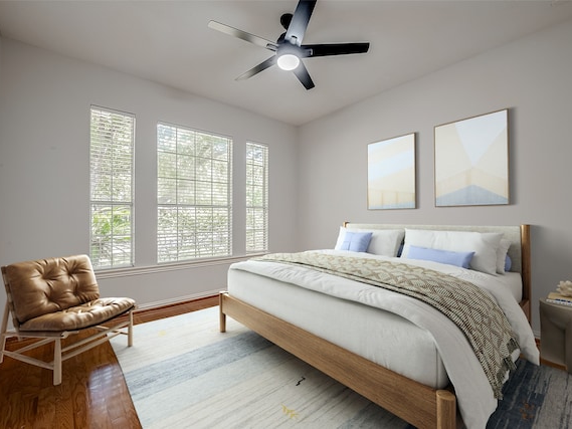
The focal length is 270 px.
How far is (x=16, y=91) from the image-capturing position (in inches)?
101

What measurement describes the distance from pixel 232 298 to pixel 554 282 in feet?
9.69

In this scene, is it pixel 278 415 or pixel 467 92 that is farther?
pixel 467 92

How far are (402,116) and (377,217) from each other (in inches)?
54.3

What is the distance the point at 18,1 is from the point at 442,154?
168 inches

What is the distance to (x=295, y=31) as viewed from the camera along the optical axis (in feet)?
6.87

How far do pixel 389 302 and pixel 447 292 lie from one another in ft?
1.22

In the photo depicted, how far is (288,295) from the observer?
195cm

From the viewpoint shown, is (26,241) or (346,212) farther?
(346,212)

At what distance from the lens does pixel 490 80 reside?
2.86m

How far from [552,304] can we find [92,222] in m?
4.32

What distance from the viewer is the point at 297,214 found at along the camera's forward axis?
5082mm

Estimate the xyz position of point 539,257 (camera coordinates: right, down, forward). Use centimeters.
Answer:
(237, 41, 260)

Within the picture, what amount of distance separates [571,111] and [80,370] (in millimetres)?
4557

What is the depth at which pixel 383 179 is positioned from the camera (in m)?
3.74

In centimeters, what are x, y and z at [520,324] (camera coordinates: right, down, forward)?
(147, 69, 174)

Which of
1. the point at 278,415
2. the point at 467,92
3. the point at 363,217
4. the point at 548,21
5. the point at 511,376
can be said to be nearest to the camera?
the point at 278,415

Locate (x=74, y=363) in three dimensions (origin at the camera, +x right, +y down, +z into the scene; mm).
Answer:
(-1653, 1163, 2053)

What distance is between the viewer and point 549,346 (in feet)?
6.98

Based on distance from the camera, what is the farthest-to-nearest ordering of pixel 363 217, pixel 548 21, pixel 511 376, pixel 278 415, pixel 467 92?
pixel 363 217, pixel 467 92, pixel 548 21, pixel 511 376, pixel 278 415

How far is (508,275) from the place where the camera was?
2.46m

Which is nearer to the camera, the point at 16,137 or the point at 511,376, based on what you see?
the point at 511,376

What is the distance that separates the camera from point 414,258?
2777mm
